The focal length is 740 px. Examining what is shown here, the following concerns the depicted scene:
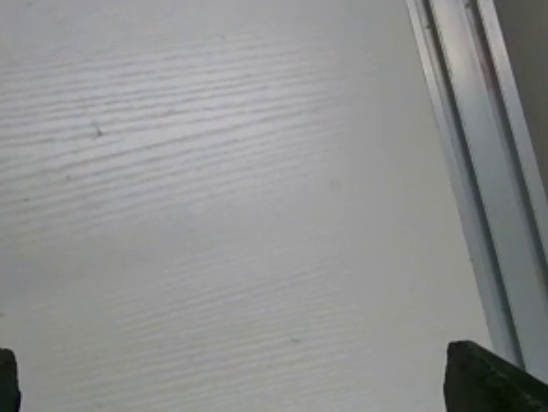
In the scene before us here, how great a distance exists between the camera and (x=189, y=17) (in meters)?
0.389

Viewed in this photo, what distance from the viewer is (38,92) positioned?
36.3 cm

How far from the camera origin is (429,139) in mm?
400

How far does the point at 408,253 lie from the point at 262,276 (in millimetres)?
78

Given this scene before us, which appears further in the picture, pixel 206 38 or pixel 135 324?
pixel 206 38

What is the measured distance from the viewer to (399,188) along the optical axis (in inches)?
15.41

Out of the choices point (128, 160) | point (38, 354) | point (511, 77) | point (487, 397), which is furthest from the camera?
point (511, 77)

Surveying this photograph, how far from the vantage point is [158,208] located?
0.366 m

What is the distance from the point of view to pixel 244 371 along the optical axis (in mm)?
360

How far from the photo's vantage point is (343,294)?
378 mm

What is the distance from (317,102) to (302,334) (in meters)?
0.121

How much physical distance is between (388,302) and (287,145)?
0.097 meters

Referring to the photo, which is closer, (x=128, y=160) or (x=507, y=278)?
(x=128, y=160)

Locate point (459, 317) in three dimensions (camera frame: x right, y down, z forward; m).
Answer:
(0.098, 0.059, 0.389)

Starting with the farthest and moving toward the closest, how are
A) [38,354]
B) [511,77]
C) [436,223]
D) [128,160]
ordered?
[511,77] → [436,223] → [128,160] → [38,354]

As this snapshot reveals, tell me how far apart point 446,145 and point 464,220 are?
4.3cm

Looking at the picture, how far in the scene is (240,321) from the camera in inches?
14.34

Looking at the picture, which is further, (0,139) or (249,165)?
(249,165)

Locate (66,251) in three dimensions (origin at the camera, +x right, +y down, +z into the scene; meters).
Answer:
(-0.100, 0.022, 0.352)

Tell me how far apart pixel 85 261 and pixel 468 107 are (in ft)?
0.744

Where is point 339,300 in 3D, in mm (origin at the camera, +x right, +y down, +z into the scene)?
(33, 49, 377)

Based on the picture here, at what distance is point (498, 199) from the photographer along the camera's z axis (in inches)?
16.43

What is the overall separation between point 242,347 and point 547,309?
0.177 m
